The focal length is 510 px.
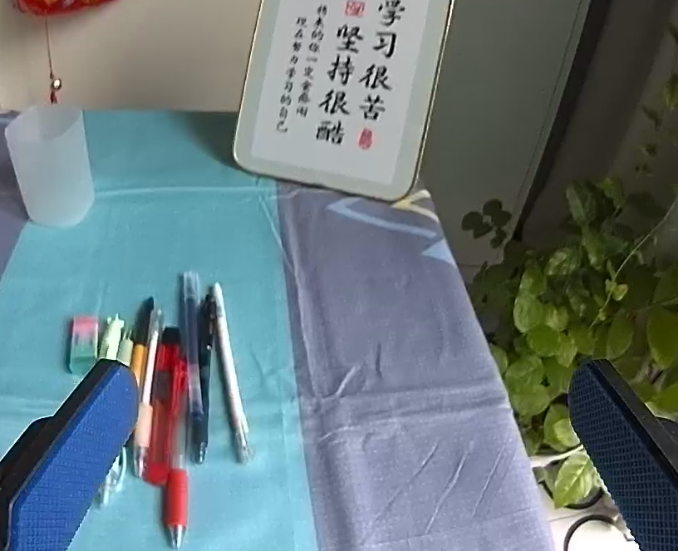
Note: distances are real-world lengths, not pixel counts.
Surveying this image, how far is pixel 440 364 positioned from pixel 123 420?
30.2cm

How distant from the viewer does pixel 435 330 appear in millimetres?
403

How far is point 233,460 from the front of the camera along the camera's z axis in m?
0.305

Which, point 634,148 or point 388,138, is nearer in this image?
point 388,138

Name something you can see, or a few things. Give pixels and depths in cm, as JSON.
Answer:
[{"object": "framed sign", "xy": [347, 74], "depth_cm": 48.3}, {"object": "pens", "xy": [181, 378], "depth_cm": 33.1}, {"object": "plant", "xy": [624, 311], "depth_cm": 59.7}, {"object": "eraser", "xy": [82, 344], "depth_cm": 33.7}]

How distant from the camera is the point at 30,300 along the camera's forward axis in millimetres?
369

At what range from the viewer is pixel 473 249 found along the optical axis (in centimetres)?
112.3

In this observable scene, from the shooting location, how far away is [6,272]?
38.4cm

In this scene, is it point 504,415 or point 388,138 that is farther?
point 388,138

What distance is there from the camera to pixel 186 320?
372 millimetres

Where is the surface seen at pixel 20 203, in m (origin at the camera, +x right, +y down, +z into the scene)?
(-0.327, -0.064, 0.448)

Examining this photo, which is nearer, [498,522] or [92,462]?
[92,462]

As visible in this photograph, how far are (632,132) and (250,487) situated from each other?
31.46 inches

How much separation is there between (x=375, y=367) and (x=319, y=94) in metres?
0.281

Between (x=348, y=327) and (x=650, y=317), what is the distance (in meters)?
0.422

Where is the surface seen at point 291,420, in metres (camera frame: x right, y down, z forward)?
(-0.032, 0.097, 0.329)

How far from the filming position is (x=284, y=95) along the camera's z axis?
0.498 m

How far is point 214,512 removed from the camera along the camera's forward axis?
27.8cm
